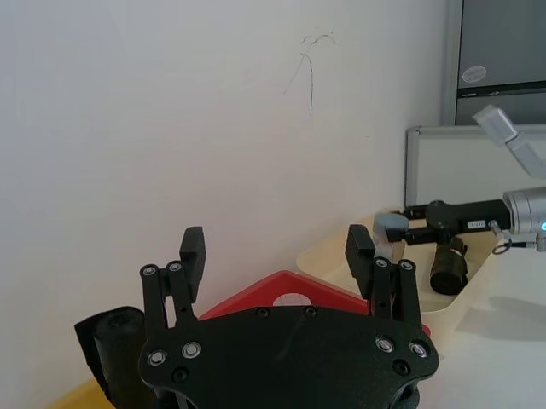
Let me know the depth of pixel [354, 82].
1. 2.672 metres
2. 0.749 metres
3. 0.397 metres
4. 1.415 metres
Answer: 2.
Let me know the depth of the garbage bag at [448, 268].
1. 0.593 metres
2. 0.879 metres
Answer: 1.
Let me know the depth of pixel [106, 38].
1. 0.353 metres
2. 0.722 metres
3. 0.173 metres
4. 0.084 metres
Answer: 1.
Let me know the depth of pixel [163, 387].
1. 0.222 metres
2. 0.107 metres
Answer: 2.
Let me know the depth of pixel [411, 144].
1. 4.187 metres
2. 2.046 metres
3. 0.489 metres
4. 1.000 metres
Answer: 4.
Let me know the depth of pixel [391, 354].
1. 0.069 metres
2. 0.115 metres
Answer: 2.
